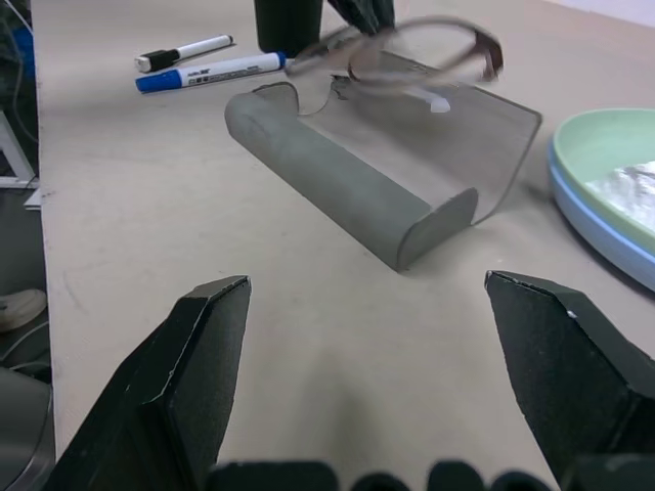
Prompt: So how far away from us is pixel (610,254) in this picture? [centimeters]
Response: 17.8 centimeters

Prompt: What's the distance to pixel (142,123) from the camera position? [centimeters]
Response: 27.4 centimeters

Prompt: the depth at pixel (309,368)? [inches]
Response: 5.7 inches

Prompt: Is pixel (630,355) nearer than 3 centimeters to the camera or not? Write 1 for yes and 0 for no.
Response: 0

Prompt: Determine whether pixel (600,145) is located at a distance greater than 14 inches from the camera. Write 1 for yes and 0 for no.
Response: 0

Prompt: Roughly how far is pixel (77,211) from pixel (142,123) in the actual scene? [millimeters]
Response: 99 millimeters

